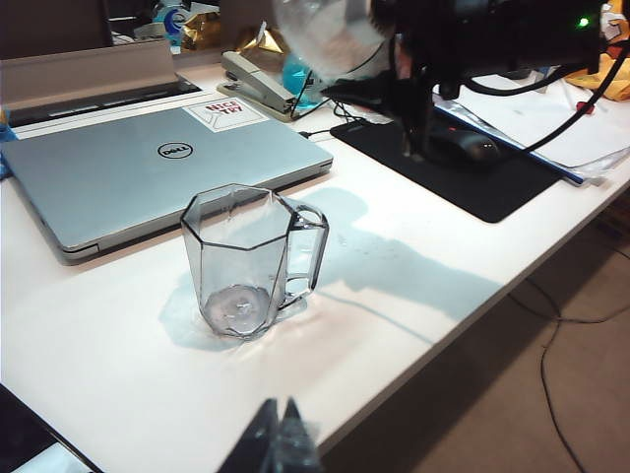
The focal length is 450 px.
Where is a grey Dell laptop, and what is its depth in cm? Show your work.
Pixel: (112, 182)
Opposite edges: (32, 203), (314, 144)
Size in the image = sqrt((314 - 32)**2 + (203 - 144)**2) = 288 px
Actual size ~ 32.2 cm
Distance from the camera = focal length * actual size / size in the image = 450 * 32.2 / 288 = 50.3 cm
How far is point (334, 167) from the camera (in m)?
0.591
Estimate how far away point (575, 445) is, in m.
1.102
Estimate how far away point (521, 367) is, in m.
1.272
